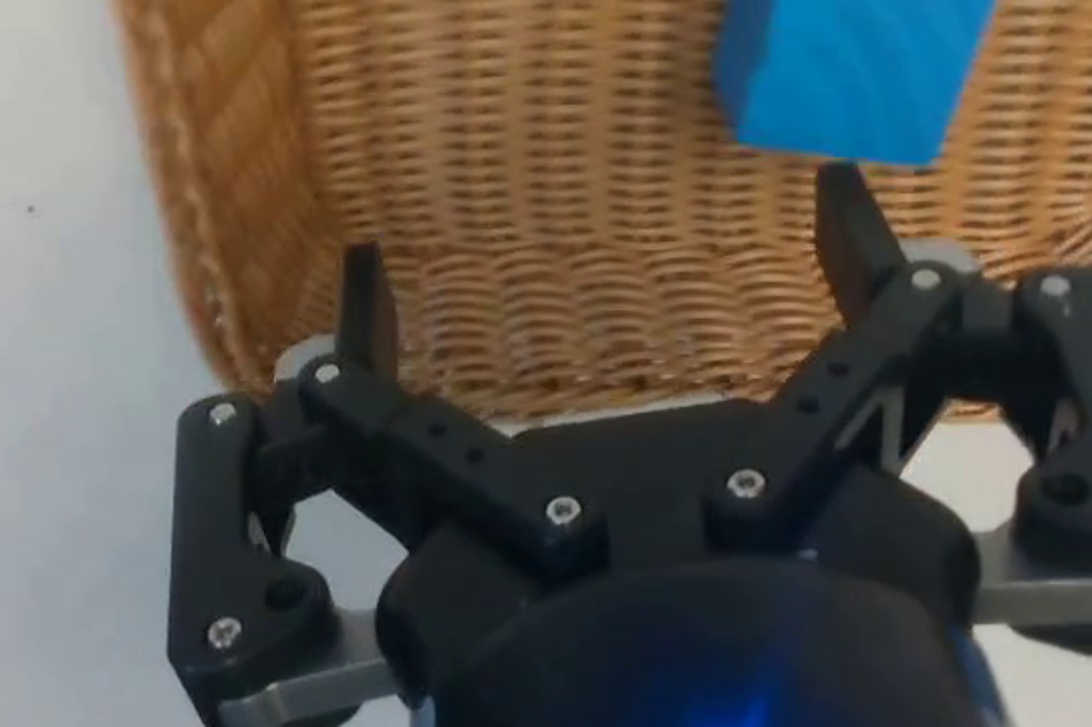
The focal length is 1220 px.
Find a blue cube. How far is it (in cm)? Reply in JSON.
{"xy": [855, 39], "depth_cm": 28.2}
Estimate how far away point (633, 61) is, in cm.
34.5
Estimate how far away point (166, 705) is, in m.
0.553
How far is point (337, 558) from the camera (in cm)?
49.1
